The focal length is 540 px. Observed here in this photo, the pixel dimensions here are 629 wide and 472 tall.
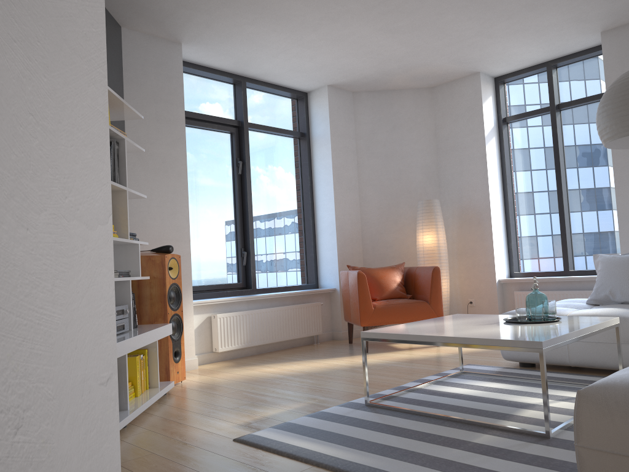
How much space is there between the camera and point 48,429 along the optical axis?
0.29 m

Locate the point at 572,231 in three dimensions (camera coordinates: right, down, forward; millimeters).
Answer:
(2850, -51, 6010)

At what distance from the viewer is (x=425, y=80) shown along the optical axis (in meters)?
6.48

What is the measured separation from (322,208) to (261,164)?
2.96 ft

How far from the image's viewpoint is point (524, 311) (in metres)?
3.20

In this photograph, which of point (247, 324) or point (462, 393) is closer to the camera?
point (462, 393)

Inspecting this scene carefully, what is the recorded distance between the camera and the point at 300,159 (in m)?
6.68

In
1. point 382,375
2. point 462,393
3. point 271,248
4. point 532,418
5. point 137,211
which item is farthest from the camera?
point 271,248

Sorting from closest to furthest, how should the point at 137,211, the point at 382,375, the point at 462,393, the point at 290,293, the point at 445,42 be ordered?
the point at 462,393, the point at 382,375, the point at 137,211, the point at 445,42, the point at 290,293

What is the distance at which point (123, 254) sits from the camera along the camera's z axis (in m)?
3.83

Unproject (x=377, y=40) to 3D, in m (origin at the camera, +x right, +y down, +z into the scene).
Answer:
(0.61, -1.89, 5.27)

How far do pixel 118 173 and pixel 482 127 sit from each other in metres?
4.28

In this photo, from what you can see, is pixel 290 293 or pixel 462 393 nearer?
pixel 462 393

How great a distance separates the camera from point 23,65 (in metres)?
0.29

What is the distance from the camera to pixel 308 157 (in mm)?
6616

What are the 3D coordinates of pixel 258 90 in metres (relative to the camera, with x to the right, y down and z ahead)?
(-0.65, -1.68, 6.31)

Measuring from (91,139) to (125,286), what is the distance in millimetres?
3442

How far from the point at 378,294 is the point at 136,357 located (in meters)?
2.74

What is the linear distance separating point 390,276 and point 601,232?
2.31 meters

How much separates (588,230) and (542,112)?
143 cm

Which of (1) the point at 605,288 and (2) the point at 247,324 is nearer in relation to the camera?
(1) the point at 605,288

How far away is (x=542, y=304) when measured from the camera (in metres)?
3.27

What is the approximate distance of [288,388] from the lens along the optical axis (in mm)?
3882
